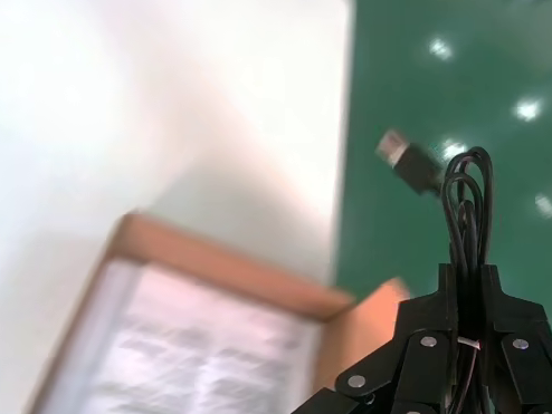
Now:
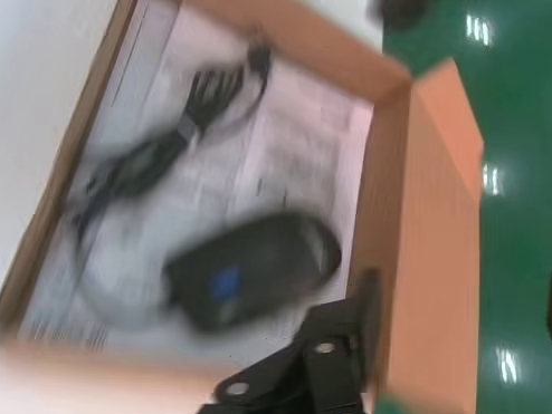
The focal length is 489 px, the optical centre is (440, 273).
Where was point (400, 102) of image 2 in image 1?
[343, 323]
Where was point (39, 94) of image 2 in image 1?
[4, 371]
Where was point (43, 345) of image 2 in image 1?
out of view
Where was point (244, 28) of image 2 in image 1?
[200, 279]
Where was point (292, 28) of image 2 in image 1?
[242, 277]
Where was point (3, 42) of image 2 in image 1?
out of view
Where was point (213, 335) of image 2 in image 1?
out of view
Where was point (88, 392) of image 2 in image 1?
out of view
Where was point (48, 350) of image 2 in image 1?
out of view
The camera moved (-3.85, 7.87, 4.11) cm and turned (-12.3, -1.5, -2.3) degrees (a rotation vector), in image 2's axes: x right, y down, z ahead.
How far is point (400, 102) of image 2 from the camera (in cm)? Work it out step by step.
In image 1: (343, 323)
Lens distortion: small
Corrected for the turn = (343, 323) rotated by (12.3, 1.5, 2.3) degrees = (356, 214)
Shift in y = 214 - 102 = 112 px
Pixels from centre = 214 - 273 = -59 px
Depth = (focal length × move down - pixels from centre × move ahead) / shift = (489 × 7.87 - (-59) × 4.11) / 112 = (3848.43 - (-242.49)) / 112 = 4090.92 / 112 = 36.5 cm
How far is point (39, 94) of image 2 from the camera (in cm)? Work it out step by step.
In image 1: (4, 371)
Lens distortion: too large to triangulate
Estimated depth ≈ 25.2 cm
